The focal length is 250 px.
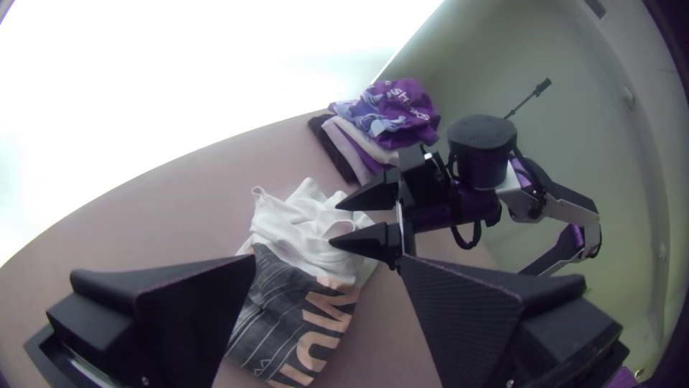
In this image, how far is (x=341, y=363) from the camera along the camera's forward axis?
1.064 feet

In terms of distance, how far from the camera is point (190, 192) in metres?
0.35

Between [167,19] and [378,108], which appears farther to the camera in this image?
[378,108]

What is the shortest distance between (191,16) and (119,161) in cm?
28.9

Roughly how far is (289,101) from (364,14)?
1.101 ft

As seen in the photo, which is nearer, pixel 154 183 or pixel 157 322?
pixel 157 322

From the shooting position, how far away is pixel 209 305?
6.8 cm

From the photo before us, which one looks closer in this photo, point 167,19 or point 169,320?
point 169,320

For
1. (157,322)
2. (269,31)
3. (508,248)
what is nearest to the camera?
(157,322)

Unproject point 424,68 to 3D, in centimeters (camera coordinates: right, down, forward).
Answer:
(63.7, -85.2, 137.1)

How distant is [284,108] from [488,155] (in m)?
0.59

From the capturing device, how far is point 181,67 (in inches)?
12.98

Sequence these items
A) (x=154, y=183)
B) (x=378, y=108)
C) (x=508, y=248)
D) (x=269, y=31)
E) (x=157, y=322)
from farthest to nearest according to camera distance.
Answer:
1. (x=508, y=248)
2. (x=378, y=108)
3. (x=269, y=31)
4. (x=154, y=183)
5. (x=157, y=322)

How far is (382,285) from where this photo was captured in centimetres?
43.9

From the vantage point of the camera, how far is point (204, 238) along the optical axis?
1.077 ft

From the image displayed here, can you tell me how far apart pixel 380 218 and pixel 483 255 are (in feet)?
1.50

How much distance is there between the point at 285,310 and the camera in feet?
0.89

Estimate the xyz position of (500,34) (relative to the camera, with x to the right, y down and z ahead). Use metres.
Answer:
(1.145, -1.082, 1.055)

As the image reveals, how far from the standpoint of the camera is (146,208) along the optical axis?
0.30m

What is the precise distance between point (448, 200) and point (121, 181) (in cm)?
45.8

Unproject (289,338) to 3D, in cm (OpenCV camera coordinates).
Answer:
(-4.4, 16.3, 25.6)

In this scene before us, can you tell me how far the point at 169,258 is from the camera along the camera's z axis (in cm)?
28.7

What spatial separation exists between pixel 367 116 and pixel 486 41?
149.8 centimetres
